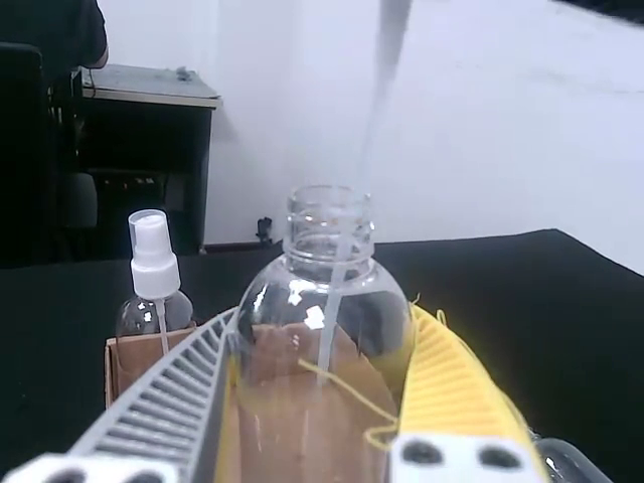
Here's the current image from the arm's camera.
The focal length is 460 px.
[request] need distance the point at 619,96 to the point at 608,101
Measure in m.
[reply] 0.017
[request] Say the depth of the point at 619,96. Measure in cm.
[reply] 68.3
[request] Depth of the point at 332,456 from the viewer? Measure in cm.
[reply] 10.2
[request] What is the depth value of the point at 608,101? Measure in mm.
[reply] 698
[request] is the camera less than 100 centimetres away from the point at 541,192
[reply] Yes
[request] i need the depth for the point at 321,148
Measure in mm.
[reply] 1551
